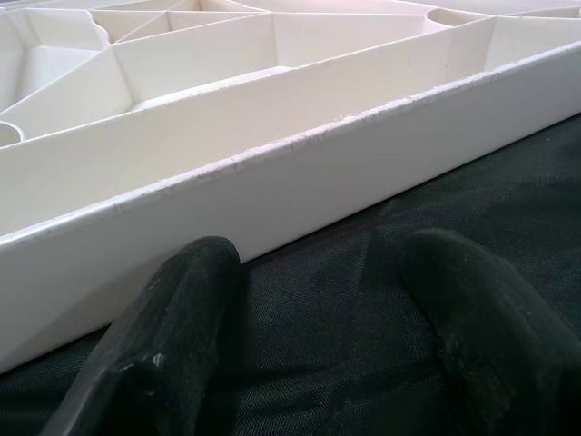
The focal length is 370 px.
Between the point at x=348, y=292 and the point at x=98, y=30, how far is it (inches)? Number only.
10.0
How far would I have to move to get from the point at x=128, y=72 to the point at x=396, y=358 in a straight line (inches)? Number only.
8.1
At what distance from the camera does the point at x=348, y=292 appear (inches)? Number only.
3.9
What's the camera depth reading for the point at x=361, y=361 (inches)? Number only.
3.3
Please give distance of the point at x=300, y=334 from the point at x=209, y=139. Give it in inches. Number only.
3.0
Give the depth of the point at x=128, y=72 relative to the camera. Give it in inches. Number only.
8.2
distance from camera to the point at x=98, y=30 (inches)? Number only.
9.6
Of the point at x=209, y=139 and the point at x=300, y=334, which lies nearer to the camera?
point at x=300, y=334
